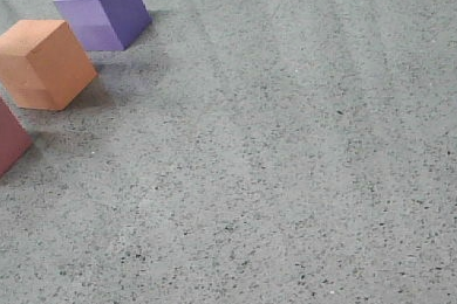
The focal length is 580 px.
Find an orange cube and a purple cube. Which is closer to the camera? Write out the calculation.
Orange cube: at (40, 61), depth: about 52.0 cm
Purple cube: at (102, 7), depth: about 58.0 cm
Comparison: 52.0 < 58.0
Closer: orange cube
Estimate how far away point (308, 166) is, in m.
0.418
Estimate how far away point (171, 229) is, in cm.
40.4
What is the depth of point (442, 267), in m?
0.332
